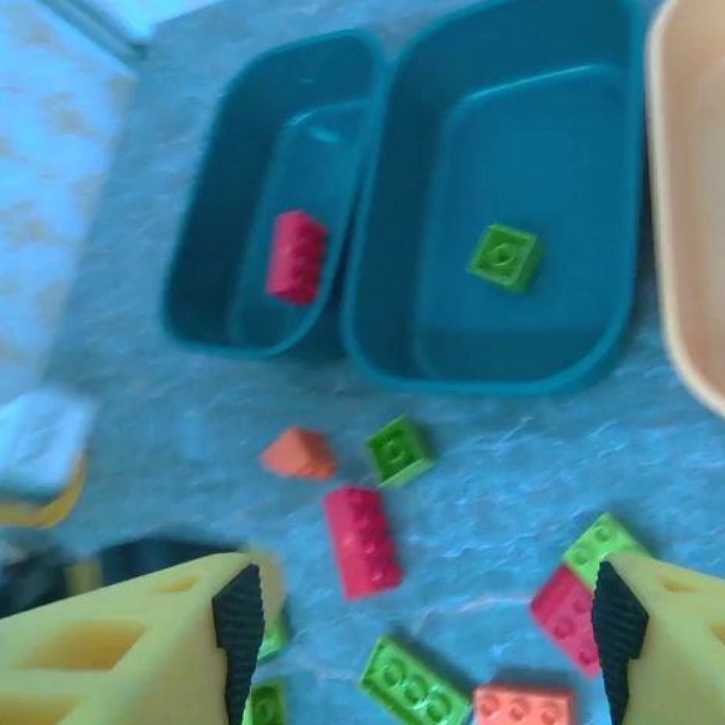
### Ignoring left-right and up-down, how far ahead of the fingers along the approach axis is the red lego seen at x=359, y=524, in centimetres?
20.8 centimetres.

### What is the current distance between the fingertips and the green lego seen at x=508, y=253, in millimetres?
289 millimetres.

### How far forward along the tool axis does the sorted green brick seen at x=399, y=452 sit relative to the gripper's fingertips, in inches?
9.3 inches.

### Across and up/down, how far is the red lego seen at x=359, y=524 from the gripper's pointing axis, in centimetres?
Left 3.9 centimetres, down 17.4 centimetres.

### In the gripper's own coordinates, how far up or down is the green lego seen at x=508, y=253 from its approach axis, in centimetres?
Down 3.1 centimetres.

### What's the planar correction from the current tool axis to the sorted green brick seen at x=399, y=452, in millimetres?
Left 16 millimetres, down 142 millimetres.

